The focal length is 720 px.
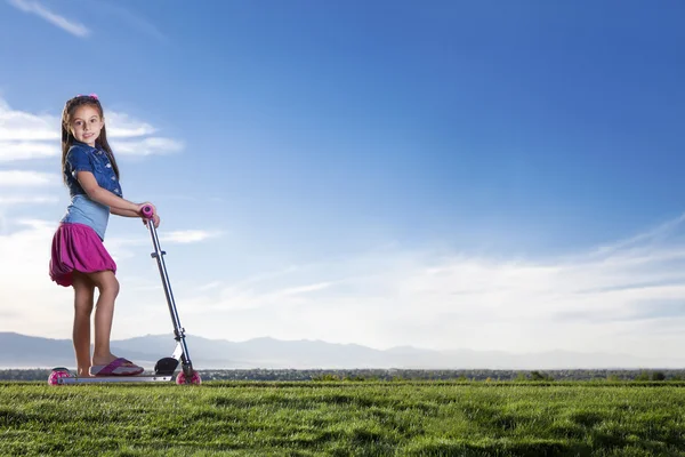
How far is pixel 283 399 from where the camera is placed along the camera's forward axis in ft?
33.9

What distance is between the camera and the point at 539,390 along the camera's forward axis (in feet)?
43.2

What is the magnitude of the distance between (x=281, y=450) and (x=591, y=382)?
38.0 ft

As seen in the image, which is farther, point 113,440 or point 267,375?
point 267,375

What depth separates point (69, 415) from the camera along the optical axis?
915cm

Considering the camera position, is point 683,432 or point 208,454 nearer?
point 208,454

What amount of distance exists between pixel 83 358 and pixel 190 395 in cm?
167

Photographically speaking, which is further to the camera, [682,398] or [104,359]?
[682,398]

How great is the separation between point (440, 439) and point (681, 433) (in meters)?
3.63

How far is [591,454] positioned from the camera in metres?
8.81

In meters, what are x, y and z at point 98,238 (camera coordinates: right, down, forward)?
(-3.06, 0.12, 9.05)

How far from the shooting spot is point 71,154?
8.91 m

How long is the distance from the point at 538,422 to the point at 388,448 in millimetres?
2434

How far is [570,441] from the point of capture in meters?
9.04

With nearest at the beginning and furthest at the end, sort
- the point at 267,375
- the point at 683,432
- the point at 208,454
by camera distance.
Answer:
the point at 208,454
the point at 683,432
the point at 267,375

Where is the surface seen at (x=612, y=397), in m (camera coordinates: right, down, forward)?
(4.38, 2.73, 11.69)

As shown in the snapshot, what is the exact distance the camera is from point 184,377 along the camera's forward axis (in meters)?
8.39

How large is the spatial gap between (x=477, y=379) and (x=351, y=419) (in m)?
9.78

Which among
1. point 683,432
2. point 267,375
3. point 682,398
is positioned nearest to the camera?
point 683,432

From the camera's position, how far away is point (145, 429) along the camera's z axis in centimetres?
876

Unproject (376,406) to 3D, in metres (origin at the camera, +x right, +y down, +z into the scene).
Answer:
(0.48, 2.53, 10.26)

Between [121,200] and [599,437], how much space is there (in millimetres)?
6772

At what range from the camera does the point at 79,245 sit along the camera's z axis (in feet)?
29.1
